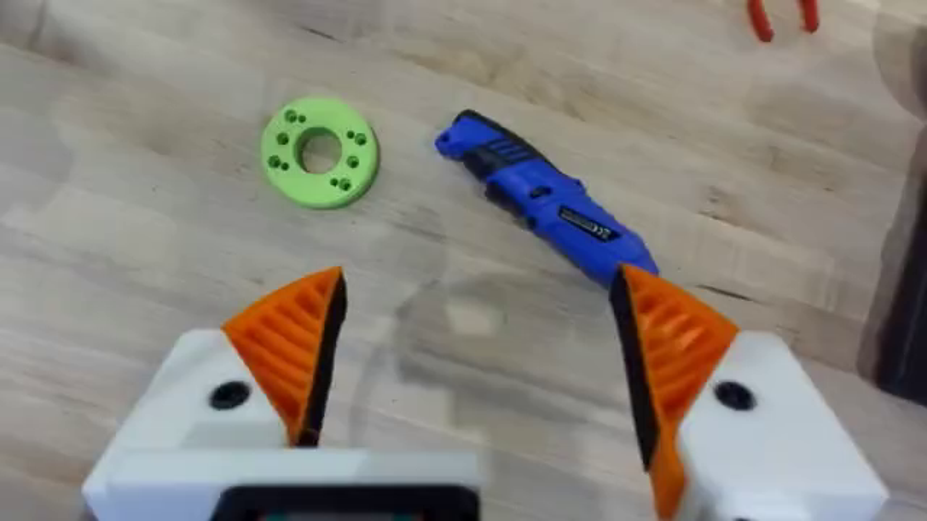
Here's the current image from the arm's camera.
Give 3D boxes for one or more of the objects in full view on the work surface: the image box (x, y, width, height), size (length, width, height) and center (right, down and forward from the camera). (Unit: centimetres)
green plastic ring: [261, 98, 117, 110]; [8.7, 8.7, 2.2]; [-11.4, -8.4, 42.5] cm

